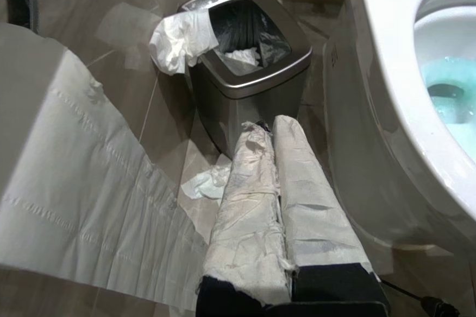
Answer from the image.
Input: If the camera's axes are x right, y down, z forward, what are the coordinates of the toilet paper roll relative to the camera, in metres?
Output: (-0.088, 0.017, 0.150)
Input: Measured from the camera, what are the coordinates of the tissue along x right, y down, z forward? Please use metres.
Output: (-0.086, -0.177, 0.574)
